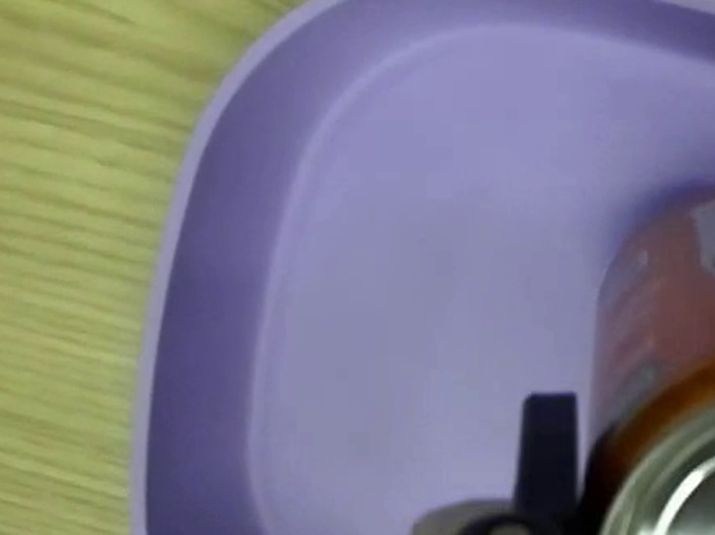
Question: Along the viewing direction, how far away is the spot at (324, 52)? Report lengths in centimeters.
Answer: Maybe 23.0 centimeters.

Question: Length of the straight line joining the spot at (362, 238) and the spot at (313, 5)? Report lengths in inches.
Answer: Looks like 2.3 inches.

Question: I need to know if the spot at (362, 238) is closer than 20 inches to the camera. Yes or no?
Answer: Yes

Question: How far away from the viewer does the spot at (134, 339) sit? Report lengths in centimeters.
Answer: It's roughly 28.1 centimeters from the lens.

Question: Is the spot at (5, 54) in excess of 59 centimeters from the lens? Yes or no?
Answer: No

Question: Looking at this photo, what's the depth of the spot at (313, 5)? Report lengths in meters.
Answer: Depth: 0.214 meters.

